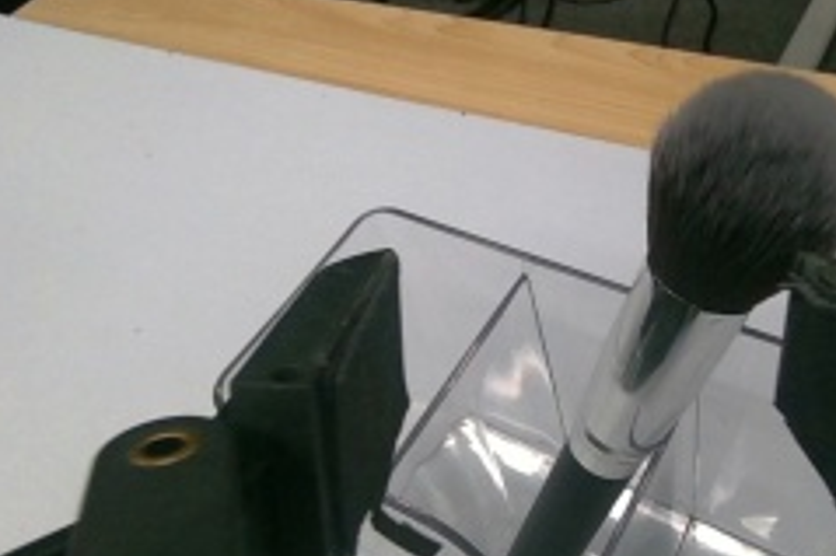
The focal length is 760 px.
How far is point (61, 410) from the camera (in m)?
0.29
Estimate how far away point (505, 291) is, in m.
0.18
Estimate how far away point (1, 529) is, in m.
0.26
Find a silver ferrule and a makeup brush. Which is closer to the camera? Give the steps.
Silver ferrule: pixel (666, 344), depth ≈ 13.5 cm
Makeup brush: pixel (764, 173), depth ≈ 10.8 cm
Depths: 10.8 < 13.5
Closer: makeup brush
